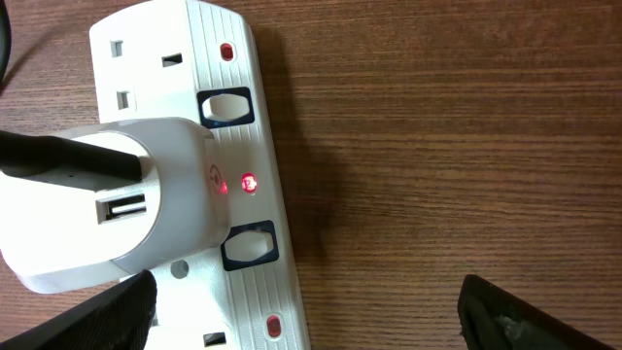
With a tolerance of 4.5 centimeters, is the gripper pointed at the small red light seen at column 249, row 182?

yes

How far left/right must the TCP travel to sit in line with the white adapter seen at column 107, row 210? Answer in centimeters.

left 6 centimeters

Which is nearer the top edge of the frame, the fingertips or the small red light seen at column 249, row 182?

the small red light seen at column 249, row 182

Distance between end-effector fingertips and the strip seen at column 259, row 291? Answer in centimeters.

3 centimeters

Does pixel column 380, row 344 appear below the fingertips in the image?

yes

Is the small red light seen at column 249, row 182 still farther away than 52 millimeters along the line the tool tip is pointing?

no

